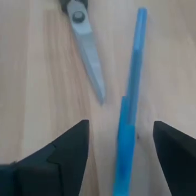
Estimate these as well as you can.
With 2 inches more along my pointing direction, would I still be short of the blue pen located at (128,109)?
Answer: No.
